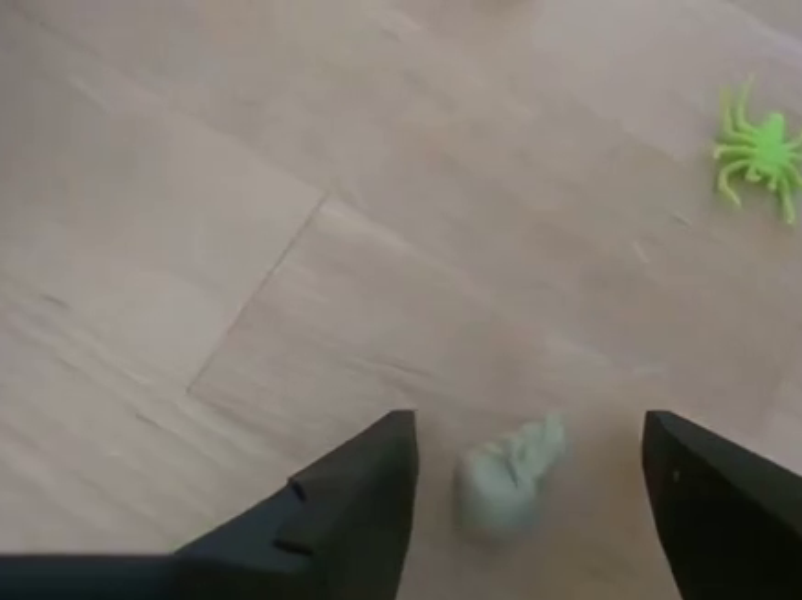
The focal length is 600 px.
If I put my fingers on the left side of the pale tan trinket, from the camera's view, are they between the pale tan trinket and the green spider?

no

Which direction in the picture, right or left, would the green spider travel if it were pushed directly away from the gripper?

right

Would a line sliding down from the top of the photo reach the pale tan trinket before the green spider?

no

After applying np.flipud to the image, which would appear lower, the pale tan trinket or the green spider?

the green spider

